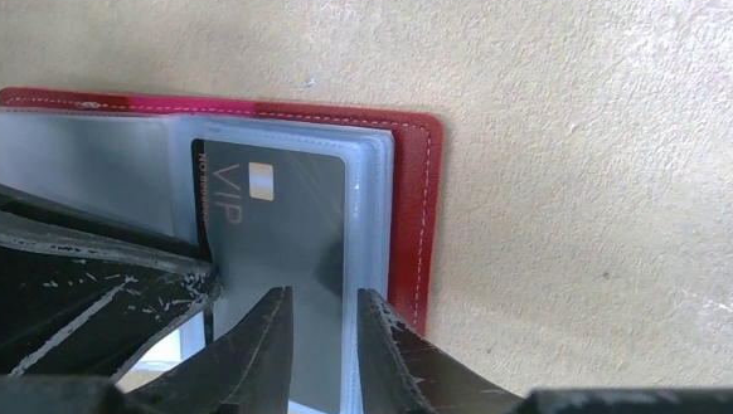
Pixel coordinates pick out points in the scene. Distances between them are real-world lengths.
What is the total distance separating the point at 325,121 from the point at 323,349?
7.1cm

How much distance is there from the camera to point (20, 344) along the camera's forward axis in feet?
0.419

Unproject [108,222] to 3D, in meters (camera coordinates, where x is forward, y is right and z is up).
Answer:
(0.156, -0.076, -0.004)

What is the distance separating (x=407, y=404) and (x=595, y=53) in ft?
0.358

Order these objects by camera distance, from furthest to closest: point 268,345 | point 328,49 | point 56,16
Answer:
1. point 56,16
2. point 328,49
3. point 268,345

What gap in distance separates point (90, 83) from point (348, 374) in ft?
0.432

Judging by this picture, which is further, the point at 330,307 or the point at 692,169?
the point at 330,307

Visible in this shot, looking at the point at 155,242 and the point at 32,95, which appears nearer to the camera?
the point at 155,242

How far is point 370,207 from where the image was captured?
0.154m

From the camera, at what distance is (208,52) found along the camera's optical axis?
0.168 meters

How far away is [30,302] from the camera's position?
128 mm

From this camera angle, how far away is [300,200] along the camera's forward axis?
15.8 cm

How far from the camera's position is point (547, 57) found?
14.4 centimetres

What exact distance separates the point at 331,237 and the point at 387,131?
0.112 ft

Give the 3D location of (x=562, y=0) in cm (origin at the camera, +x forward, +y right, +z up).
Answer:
(14.0, 4.9, 5.2)

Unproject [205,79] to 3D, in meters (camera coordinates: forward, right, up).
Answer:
(0.171, -0.051, 0.041)

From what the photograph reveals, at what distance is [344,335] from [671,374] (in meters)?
0.094

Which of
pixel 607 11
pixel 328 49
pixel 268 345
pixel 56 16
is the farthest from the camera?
pixel 56 16

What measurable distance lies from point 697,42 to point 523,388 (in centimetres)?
10.8

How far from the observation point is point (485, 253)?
164mm

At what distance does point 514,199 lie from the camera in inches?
6.20

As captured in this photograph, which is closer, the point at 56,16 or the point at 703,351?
the point at 703,351

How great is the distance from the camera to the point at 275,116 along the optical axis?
0.168 m
